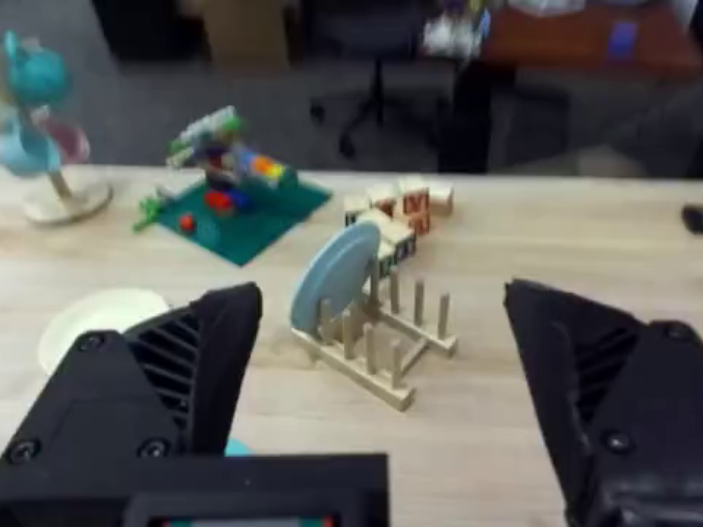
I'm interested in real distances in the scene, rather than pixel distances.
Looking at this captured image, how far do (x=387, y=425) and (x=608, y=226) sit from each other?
35.7cm

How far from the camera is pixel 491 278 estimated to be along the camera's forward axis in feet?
1.785

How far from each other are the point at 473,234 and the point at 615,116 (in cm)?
228.4

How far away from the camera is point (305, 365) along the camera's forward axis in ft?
1.566

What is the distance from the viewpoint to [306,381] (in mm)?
464

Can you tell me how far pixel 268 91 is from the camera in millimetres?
2894

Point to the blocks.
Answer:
(409,207)

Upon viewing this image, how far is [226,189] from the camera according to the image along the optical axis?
670mm

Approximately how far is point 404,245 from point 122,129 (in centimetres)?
245.7

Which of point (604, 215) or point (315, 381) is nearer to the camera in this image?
point (315, 381)

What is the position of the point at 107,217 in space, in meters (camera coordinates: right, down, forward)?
(-0.290, -0.055, 0.655)

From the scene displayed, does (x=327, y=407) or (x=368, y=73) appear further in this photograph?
(x=368, y=73)

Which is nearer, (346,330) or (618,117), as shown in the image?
(346,330)

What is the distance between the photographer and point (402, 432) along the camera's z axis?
0.423 meters

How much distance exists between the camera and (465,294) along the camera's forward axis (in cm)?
52.8

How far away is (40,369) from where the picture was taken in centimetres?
49.1

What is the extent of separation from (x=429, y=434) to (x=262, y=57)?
3069mm

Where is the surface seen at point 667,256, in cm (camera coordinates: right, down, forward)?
(33.7, -0.7, 55.4)
